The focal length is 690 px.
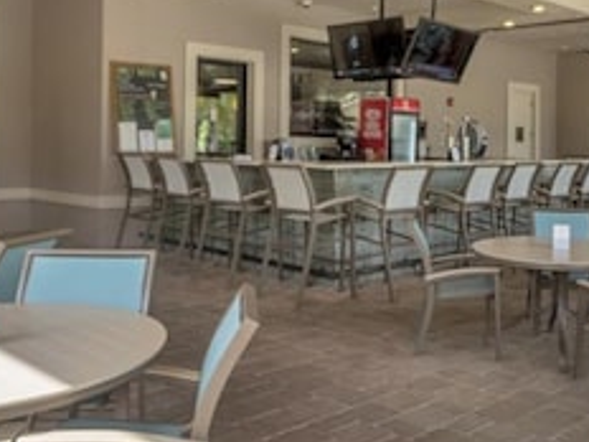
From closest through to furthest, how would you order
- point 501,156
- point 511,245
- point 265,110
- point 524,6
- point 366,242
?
1. point 511,245
2. point 366,242
3. point 524,6
4. point 265,110
5. point 501,156

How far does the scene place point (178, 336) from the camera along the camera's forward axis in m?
4.74

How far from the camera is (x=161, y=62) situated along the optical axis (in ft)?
27.6

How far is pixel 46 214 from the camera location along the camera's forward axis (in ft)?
30.0

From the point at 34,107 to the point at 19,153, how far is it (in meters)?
0.60

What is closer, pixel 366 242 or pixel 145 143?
pixel 366 242

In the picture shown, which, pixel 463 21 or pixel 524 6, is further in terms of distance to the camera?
pixel 463 21

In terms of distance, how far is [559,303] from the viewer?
407 cm

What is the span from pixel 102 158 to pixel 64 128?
0.87 m

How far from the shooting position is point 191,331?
485cm

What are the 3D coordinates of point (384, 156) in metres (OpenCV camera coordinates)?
(1.19, -0.85, 8.70)

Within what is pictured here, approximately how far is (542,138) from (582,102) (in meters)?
1.06

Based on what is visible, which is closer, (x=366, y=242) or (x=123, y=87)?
(x=366, y=242)

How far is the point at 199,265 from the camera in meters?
7.16

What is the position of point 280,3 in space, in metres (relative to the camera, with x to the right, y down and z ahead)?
(-0.14, -2.96, 9.25)

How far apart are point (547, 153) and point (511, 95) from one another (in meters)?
1.72

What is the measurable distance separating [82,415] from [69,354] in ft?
3.01

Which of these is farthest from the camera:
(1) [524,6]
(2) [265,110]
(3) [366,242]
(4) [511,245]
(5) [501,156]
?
(5) [501,156]

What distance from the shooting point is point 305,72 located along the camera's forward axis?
10.2 m

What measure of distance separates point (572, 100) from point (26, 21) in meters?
9.56

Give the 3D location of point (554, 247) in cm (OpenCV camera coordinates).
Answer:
(158, 16, 397)

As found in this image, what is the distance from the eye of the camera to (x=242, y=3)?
902 centimetres

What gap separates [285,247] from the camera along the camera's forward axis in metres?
6.76
